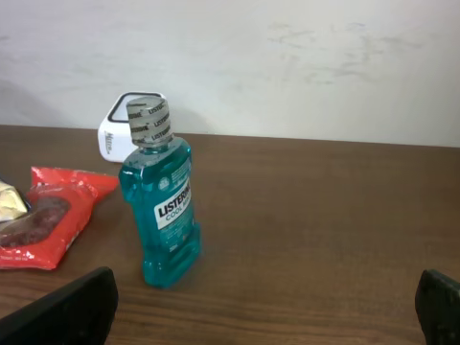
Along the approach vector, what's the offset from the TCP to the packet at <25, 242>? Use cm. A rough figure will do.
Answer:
around 18 centimetres
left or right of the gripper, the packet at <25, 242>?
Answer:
left
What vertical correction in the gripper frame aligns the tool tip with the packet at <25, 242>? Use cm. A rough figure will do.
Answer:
down by 12 centimetres
